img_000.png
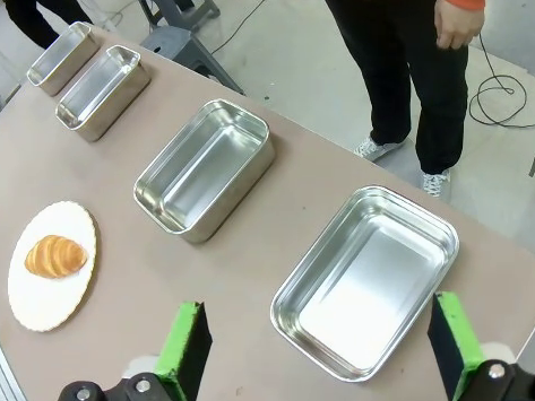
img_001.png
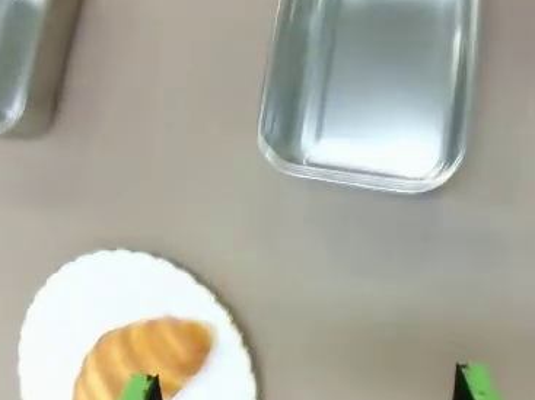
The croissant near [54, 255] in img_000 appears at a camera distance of 558 millimetres.
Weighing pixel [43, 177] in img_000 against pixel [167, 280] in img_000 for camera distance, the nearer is pixel [167, 280] in img_000.
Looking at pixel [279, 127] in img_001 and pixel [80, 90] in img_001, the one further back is pixel [80, 90] in img_001.
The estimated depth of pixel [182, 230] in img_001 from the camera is 397 millimetres.
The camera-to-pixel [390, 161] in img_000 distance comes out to 1499 millimetres.
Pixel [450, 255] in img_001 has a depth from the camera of 337 millimetres.
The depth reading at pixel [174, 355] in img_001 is 350 millimetres.
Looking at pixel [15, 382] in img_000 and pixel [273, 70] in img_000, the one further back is pixel [273, 70] in img_000.
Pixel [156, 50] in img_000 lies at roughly 1565 millimetres from the camera.
